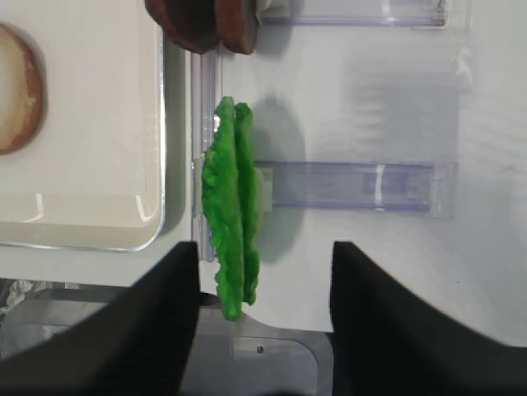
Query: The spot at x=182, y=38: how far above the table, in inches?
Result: 2.7
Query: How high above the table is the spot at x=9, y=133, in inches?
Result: 0.8
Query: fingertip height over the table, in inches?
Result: 6.8
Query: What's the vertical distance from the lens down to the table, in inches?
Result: 11.4
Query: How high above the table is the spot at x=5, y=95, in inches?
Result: 0.8
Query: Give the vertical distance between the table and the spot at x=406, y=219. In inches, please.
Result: 0.0
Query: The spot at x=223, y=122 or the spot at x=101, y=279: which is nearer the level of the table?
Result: spot at x=101, y=279
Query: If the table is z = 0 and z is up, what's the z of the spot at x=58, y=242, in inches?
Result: 0.8
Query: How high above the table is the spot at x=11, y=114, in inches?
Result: 0.8
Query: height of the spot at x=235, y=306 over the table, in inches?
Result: 4.5
